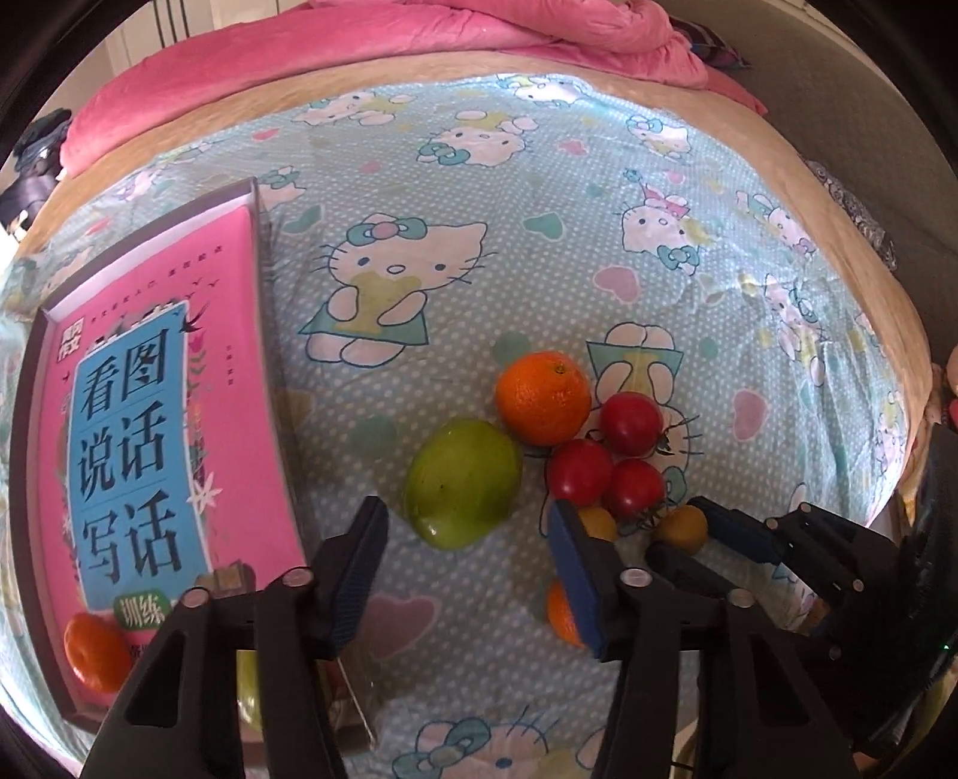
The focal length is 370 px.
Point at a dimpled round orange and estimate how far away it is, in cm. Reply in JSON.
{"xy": [542, 399], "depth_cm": 14.8}
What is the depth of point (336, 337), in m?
0.17
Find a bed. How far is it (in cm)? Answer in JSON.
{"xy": [539, 210], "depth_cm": 22.8}
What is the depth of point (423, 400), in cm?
16.9
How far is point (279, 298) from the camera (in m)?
0.18
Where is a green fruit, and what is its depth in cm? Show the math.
Position in the image: (461, 483)
Endpoints: (415, 531), (509, 437)
Apparent span = sqrt((509 - 415)^2 + (531 - 437)^2) = 133 px
True span: about 5.1 cm
Depth = focal length * true span / apparent span = 370 * 5.1 / 133 = 14.2 cm
